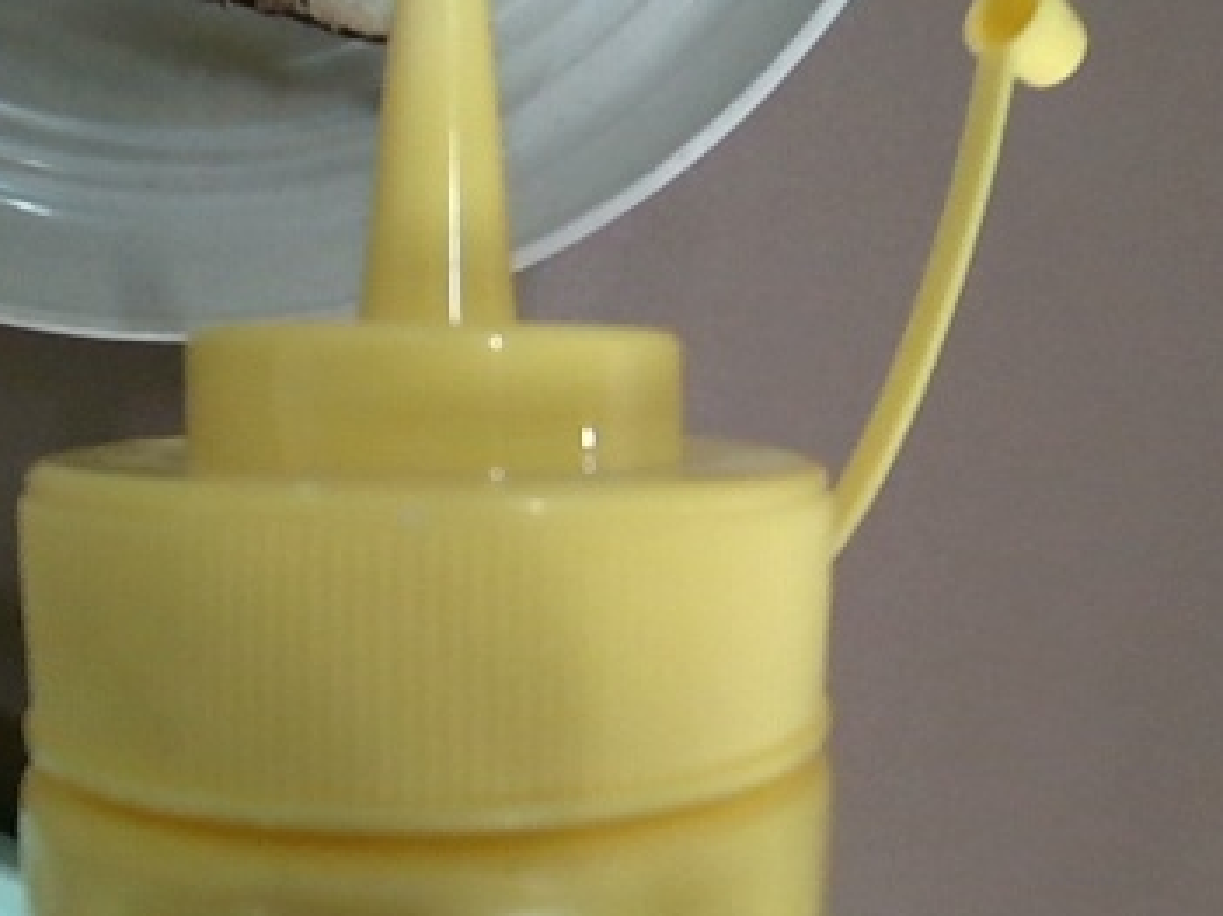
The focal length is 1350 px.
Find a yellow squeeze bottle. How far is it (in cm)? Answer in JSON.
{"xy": [430, 785], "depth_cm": 7.7}
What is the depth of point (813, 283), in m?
0.235
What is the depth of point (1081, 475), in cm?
28.0
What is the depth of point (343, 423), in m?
0.083
